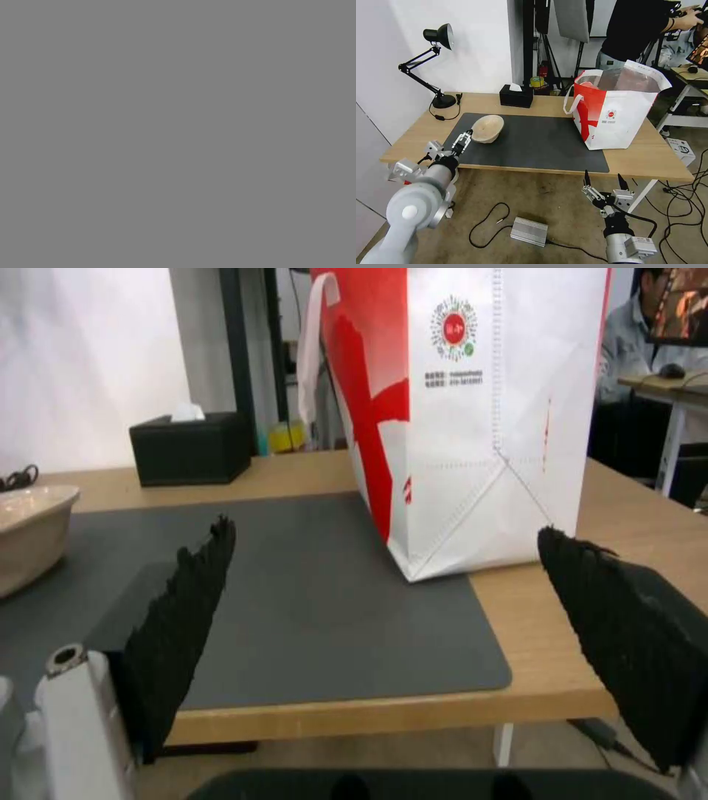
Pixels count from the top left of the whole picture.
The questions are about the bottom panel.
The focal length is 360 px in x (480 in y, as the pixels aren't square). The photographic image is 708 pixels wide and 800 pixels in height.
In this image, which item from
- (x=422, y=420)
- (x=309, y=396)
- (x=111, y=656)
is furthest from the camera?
(x=309, y=396)

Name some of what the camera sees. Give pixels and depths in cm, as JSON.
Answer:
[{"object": "takeout bag", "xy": [457, 416], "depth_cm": 35.7}]

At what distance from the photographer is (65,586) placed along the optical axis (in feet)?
1.531

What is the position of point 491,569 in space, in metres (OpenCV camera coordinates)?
(0.163, 0.035, 0.419)

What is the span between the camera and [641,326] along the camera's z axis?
1.898 m

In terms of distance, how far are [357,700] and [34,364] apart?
1032mm

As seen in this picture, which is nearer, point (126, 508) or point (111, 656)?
point (111, 656)

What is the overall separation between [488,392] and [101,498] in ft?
2.437

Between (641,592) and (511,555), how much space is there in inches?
13.19

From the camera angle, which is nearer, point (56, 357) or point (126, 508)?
point (126, 508)

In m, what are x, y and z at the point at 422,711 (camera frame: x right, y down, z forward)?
(0.058, 0.112, 0.294)

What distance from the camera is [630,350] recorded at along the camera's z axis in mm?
1921

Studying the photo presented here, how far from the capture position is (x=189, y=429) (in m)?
0.711

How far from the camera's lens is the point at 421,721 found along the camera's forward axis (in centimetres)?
29.8

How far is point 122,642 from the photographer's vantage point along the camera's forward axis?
2.85 inches

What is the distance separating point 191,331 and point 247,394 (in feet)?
0.583

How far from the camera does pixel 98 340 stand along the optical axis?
0.844 m

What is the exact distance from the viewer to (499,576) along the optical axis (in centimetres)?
40.8
